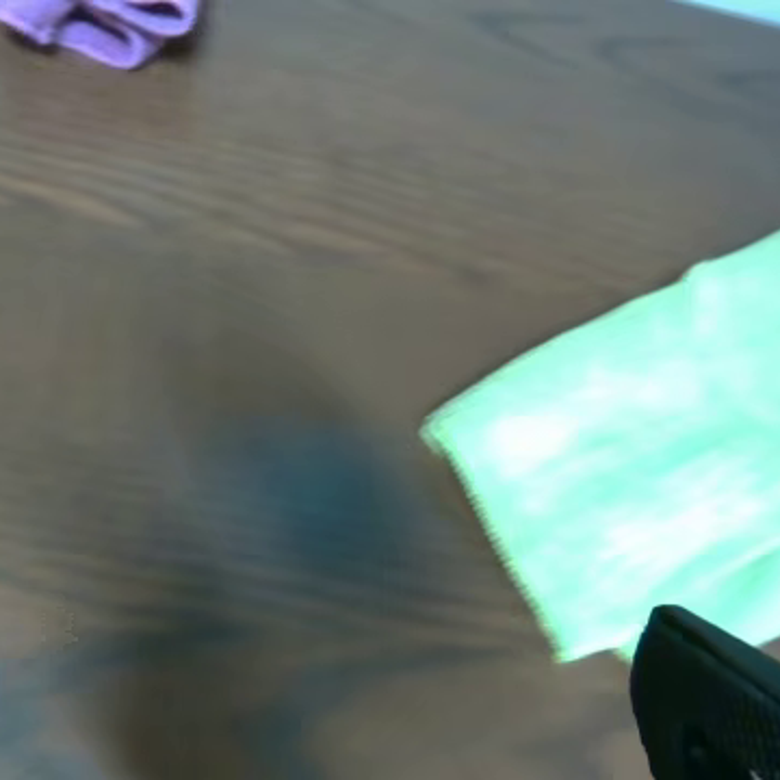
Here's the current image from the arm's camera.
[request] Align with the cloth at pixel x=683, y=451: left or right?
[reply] It's right for the cloth at pixel x=683, y=451.
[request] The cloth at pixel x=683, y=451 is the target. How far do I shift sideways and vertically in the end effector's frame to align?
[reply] The gripper should go 0.171 m right and 0.092 m down.
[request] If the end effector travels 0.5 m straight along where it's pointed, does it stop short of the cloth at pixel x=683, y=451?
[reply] No.
